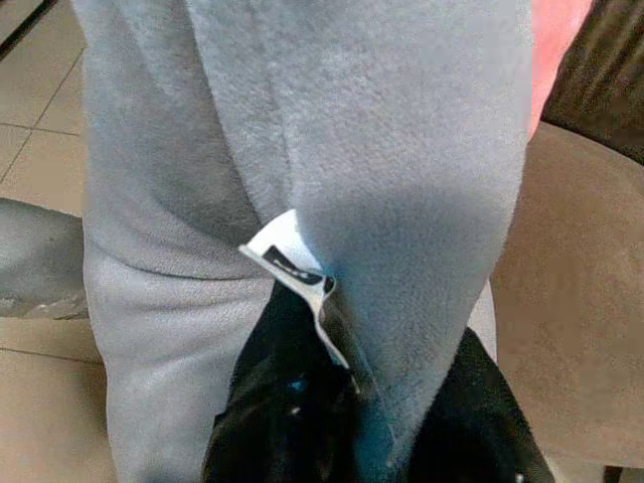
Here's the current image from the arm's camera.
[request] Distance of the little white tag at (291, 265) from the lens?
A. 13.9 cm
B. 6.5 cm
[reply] B
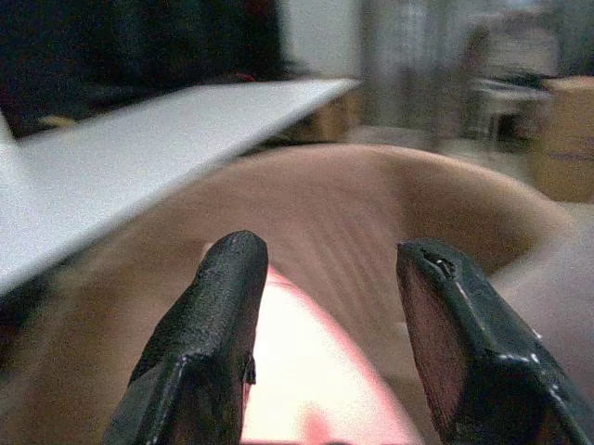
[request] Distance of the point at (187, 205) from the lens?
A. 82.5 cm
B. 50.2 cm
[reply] B
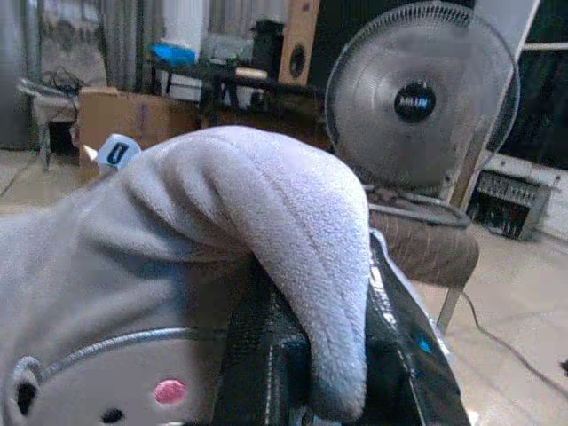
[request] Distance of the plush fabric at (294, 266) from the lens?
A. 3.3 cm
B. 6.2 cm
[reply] B
